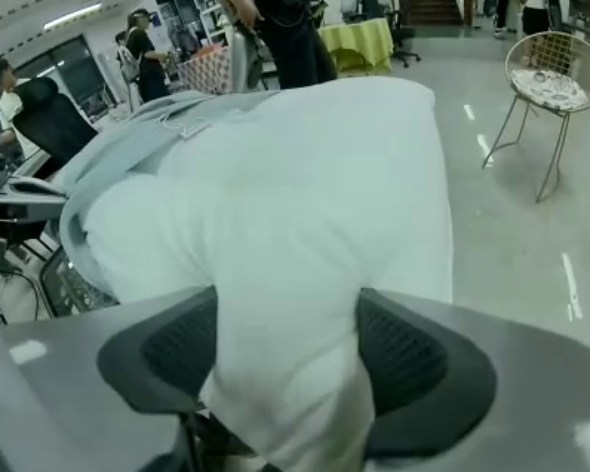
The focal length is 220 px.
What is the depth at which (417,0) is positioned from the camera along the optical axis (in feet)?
9.16

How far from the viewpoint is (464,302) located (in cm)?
73.7

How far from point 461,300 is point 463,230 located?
1.070ft

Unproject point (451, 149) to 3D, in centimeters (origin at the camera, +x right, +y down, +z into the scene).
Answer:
(100.7, -50.1, 118.2)

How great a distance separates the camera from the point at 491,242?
32.04 inches

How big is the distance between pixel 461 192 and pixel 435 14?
5.21m

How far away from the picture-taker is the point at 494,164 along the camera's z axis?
1.02m

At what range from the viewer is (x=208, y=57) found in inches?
71.94

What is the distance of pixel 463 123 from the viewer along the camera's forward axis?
1293 millimetres

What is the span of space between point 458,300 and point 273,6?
1436mm

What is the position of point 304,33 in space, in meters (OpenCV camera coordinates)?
(0.051, -0.925, 0.766)

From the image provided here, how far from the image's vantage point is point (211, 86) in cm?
212.8

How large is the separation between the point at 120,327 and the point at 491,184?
1.45 metres

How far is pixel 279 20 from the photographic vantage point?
69.3 centimetres

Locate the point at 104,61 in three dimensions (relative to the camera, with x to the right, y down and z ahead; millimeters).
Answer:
(-4659, -3849, 3250)

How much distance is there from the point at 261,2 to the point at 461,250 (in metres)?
1.41

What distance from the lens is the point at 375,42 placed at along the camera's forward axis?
1.30m
